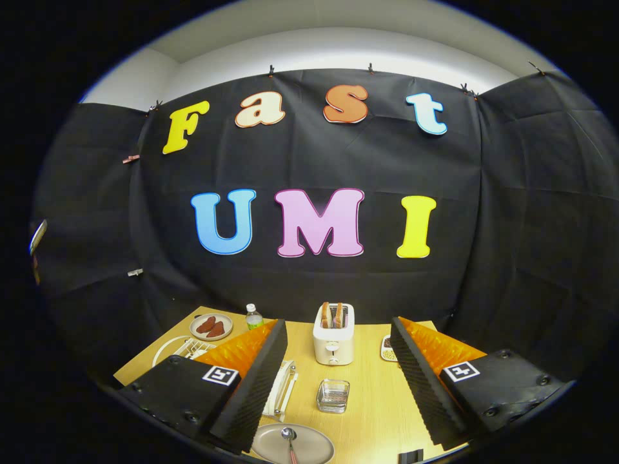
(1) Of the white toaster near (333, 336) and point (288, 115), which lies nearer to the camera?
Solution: the white toaster near (333, 336)
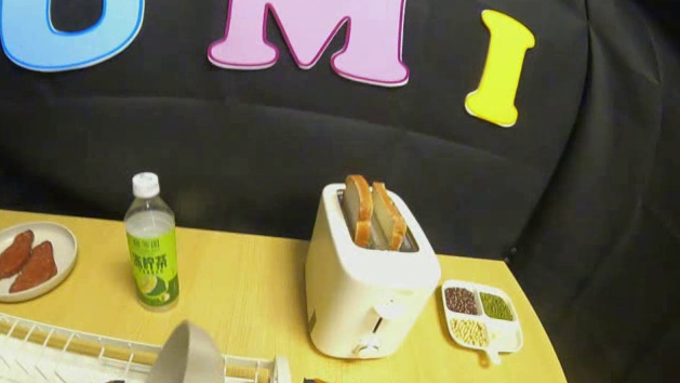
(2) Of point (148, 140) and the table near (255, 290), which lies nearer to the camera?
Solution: the table near (255, 290)
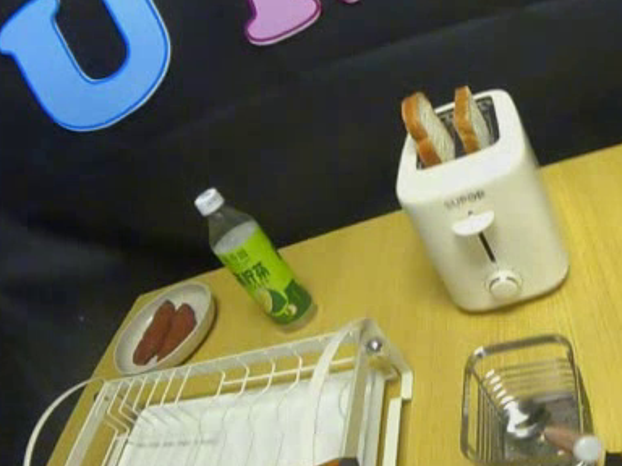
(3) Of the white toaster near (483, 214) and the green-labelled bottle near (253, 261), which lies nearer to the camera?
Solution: the white toaster
